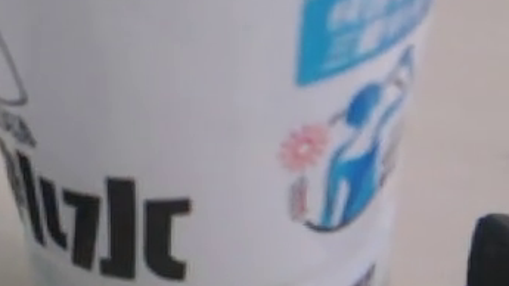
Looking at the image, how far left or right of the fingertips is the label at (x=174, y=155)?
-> 0.2 in to the left.
